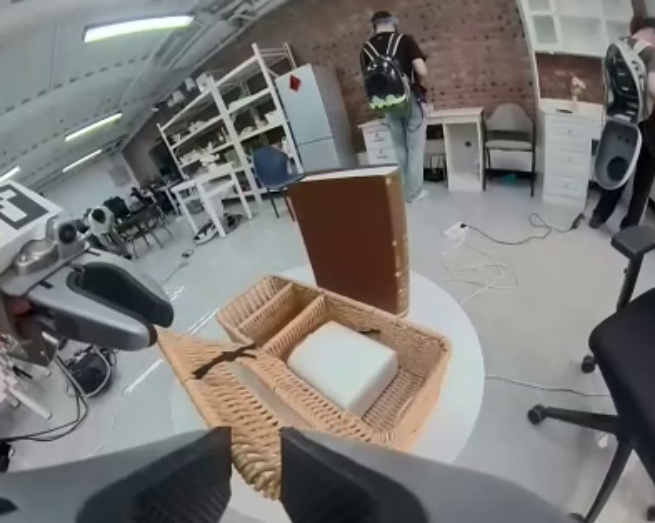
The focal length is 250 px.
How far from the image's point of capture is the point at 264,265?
2184 millimetres

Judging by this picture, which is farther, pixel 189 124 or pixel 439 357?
pixel 189 124

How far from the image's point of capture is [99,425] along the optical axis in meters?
0.917

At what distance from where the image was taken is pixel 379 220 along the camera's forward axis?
0.321m

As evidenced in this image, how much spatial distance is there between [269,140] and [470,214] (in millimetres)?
2875

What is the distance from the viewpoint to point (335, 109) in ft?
9.776

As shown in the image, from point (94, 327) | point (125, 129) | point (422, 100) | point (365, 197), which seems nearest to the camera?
point (94, 327)

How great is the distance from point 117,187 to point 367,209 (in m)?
7.235

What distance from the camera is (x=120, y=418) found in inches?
38.45

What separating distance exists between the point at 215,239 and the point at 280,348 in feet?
10.297

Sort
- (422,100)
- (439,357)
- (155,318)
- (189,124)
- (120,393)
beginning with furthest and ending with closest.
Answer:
(189,124), (422,100), (120,393), (439,357), (155,318)

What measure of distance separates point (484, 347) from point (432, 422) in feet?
3.353

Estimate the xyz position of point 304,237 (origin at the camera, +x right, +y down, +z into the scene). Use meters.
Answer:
(-0.037, -0.040, 0.421)

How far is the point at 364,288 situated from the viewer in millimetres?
402

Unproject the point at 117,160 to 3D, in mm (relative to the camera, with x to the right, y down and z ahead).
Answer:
(-5044, -2862, 4884)

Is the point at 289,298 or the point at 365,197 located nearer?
the point at 365,197

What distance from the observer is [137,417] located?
995 mm

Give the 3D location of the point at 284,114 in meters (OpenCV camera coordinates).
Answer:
(-0.456, -1.880, 3.045)

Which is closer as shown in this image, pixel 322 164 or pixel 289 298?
pixel 289 298

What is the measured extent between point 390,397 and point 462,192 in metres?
2.712

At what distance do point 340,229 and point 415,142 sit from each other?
2.275 meters

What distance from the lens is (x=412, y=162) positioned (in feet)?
7.655

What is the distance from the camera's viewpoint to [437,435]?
0.776 feet
